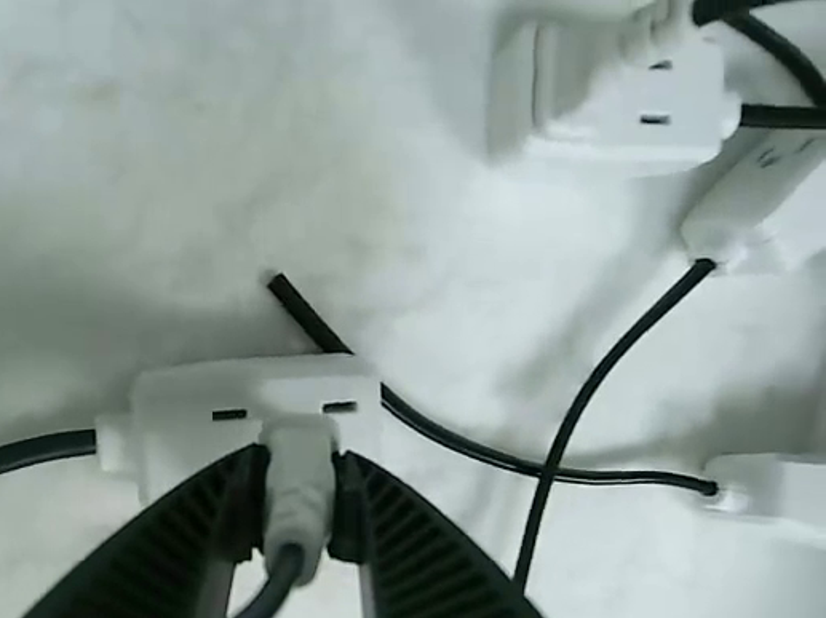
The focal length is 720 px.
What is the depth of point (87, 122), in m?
0.15
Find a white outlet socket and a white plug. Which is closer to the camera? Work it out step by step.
White outlet socket: at (222, 400), depth ≈ 15.2 cm
White plug: at (296, 507), depth ≈ 12.1 cm
Depths: 12.1 < 15.2
Answer: white plug
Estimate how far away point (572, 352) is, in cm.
19.1
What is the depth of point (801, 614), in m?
0.22
